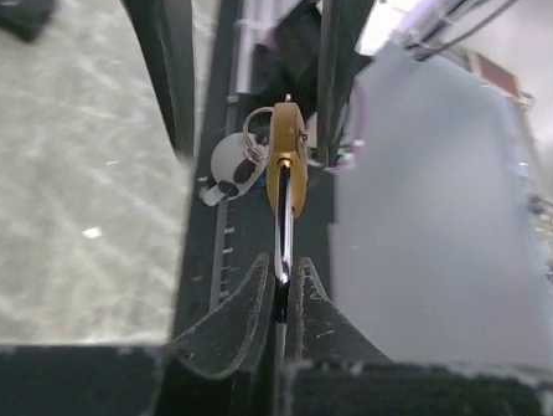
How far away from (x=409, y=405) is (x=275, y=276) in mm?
91

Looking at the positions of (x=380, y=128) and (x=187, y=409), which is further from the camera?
(x=380, y=128)

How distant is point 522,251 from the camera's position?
2.223 ft

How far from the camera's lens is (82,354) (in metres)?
0.036

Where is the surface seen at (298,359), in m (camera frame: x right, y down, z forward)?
(0.003, 0.023, 0.073)

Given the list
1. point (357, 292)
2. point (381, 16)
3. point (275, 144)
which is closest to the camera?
point (275, 144)

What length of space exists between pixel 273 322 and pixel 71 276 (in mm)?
318

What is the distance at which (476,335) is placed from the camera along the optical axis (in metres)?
0.550

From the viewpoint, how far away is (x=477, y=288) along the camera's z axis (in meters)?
0.590

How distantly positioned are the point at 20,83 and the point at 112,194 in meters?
0.122

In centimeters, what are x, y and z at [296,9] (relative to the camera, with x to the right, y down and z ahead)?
(1.9, -17.6, 43.1)

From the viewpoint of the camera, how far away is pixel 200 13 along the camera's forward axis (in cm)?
57.5

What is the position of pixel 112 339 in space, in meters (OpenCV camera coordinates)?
(-0.120, 0.097, 0.364)

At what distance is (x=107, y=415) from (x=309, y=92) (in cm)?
44.1

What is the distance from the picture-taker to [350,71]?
0.441 ft

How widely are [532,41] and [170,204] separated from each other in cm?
81.3

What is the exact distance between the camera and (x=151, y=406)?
3.6cm

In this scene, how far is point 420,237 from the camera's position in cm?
58.0

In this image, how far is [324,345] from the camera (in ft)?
0.263

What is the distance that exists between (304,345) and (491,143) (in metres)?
0.787

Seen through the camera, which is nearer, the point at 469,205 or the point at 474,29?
the point at 469,205

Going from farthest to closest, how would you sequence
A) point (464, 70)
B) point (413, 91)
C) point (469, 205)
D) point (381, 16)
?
point (464, 70) > point (413, 91) > point (469, 205) > point (381, 16)

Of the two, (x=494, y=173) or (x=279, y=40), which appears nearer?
(x=279, y=40)
